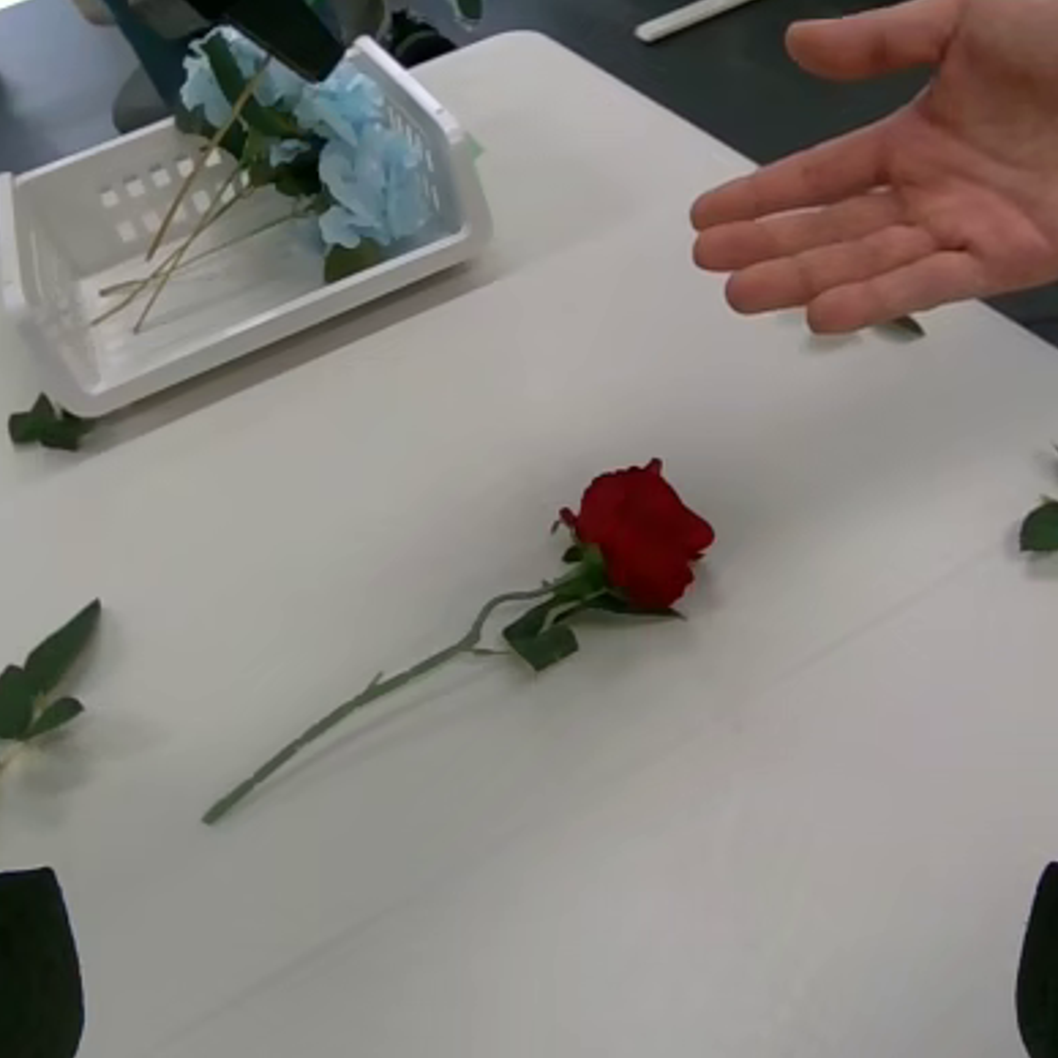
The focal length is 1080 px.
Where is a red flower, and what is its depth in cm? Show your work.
Position in the image: (644, 535)
Edge pixels: (598, 478), (686, 589)
Apparent span = √((686 - 598)² + (589 - 478)²) = 142 px
True span ≈ 7.9 cm
Distance = focal length · true span / apparent span = 1080 · 7.9 / 142 = 60.1 cm
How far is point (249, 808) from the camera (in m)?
0.561
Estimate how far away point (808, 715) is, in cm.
53.6
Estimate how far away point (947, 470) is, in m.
0.637
